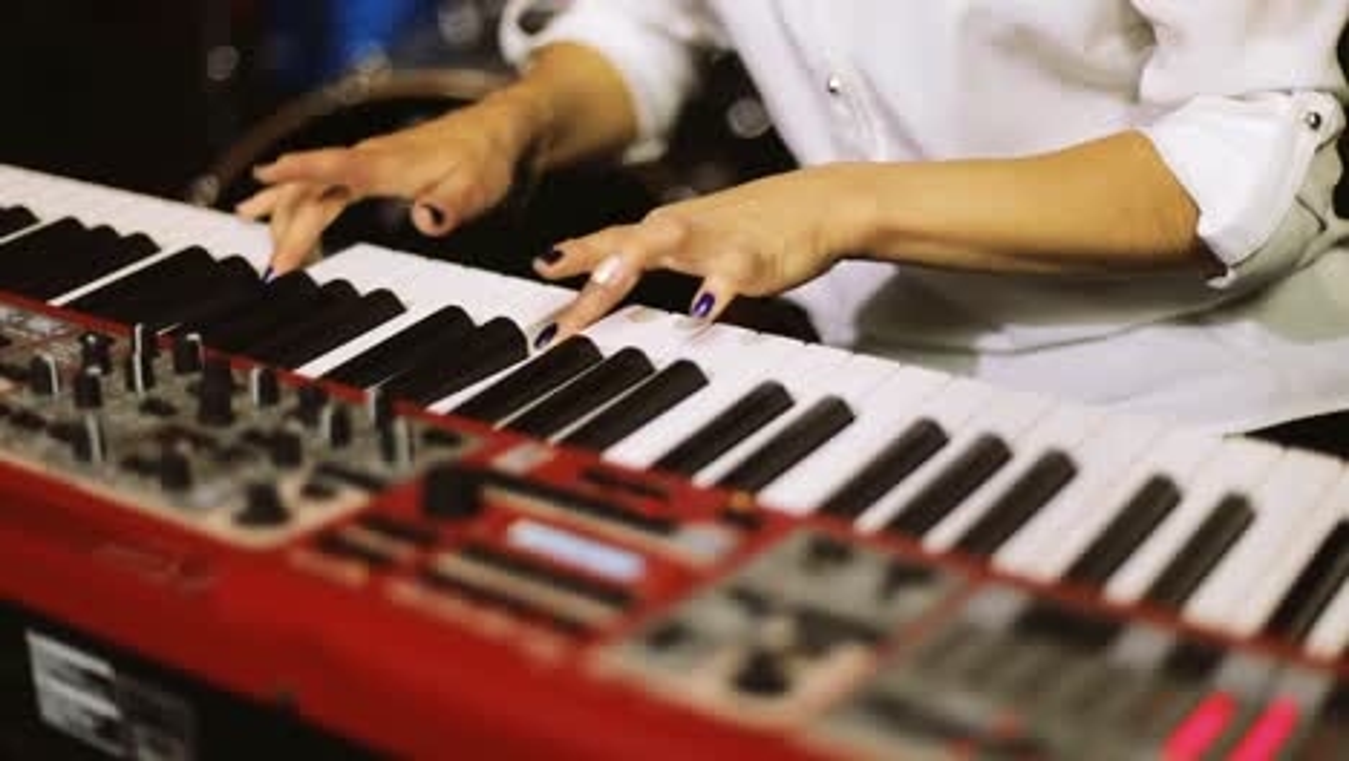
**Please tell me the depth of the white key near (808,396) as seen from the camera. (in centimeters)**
Approximately 113.6 cm.

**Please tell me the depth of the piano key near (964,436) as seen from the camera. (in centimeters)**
Approximately 109.8 cm.

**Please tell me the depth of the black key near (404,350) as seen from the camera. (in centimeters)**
Approximately 118.1 cm.

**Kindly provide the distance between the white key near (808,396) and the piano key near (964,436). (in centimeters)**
Approximately 7.3 cm.

